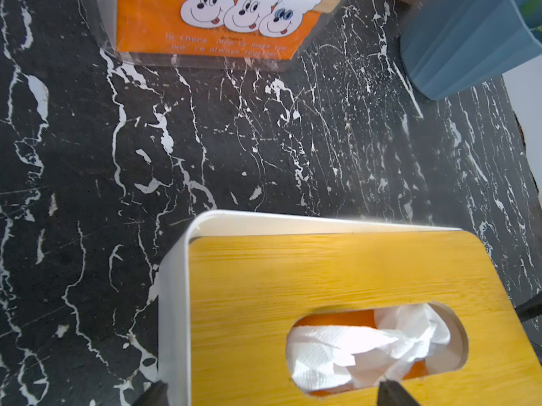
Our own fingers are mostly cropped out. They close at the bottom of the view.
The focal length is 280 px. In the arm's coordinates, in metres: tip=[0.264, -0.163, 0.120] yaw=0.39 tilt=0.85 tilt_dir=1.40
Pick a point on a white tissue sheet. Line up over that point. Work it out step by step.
White tissue sheet: at (335, 355)
Going straight down, the gripper lands at: (241, 377)
Gap right in the image ≈ 0.052 m
Gap up in the image ≈ 0.003 m
Image right, in the arm's axes = (cos(yaw), sin(yaw)) = (cos(0.39), sin(0.39)) = (0.925, 0.380)
Image up, in the arm's axes = (-sin(yaw), cos(yaw)) = (-0.380, 0.925)
Move = gap right · image right + gap up · image up = 0.052 · (0.925, 0.380) + 0.003 · (-0.380, 0.925) = (0.047, 0.023) m
Target = tip + move = (0.264, -0.163) + (0.047, 0.023) = (0.311, -0.140) m
Length of the move = √(0.047² + 0.023²) = 0.052 m
Lined up already (within 0.02 m)? 0.052 ≥ 0.02, so no
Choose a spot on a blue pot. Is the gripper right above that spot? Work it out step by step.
Blue pot: at (467, 37)
Going straight down, the gripper lands at: (241, 377)
Gap right in the image ≈ 0.257 m
Gap up in the image ≈ 0.294 m
Image right, in the arm's axes = (cos(yaw), sin(yaw)) = (cos(0.39), sin(0.39)) = (0.925, 0.380)
Image up, in the arm's axes = (-sin(yaw), cos(yaw)) = (-0.380, 0.925)
Move = gap right · image right + gap up · image up = 0.257 · (0.925, 0.380) + 0.294 · (-0.380, 0.925) = (0.126, 0.370) m
Target = tip + move = (0.264, -0.163) + (0.126, 0.370) = (0.390, 0.207) m
Length of the move = √(0.126² + 0.370²) = 0.391 m
Lined up (within 0.02 m)? 0.391 ≥ 0.02, so no
